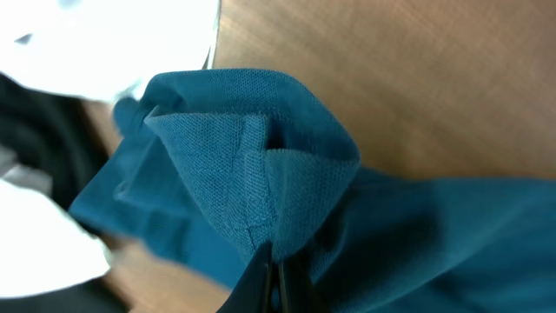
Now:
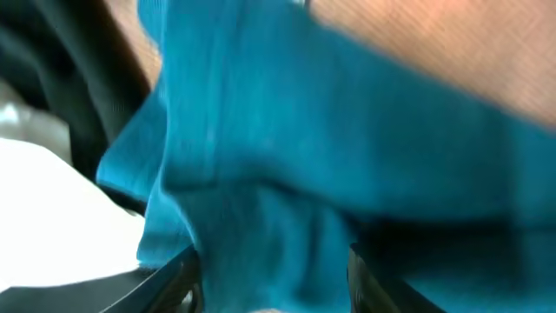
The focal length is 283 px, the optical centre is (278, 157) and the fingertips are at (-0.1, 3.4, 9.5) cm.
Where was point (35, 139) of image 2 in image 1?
[31, 186]
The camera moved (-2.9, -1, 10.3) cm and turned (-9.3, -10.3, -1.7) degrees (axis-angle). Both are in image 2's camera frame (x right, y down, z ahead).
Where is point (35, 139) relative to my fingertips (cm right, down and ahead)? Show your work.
Match in image 1: (31, 186)
Lens distortion: small
With the camera's turn undone = (31, 186) rotated by (9.3, 10.3, 1.7) degrees = (109, 133)
Parallax in x = 109 − 35 = 74 px
Pixels from centre = 109 − 278 = -169 px
Depth = (focal length × move right − pixels from centre × move ahead) ÷ parallax = (283 × (-2.9) − (-169) × 10.3) ÷ 74 = (-820.7 − (-1740.7)) ÷ 74 = 920 ÷ 74 = 12.4 cm
Right of the camera ≈ -10.8 cm
Down from the camera ≈ -0.8 cm
From the fingertips = (right, down, depth) − fingertips = (-10.8, -0.8, 12.4) − (-0.1, 3.4, 9.5) = (-10.7, -4.2, 2.9) cm
Between the fingers? no
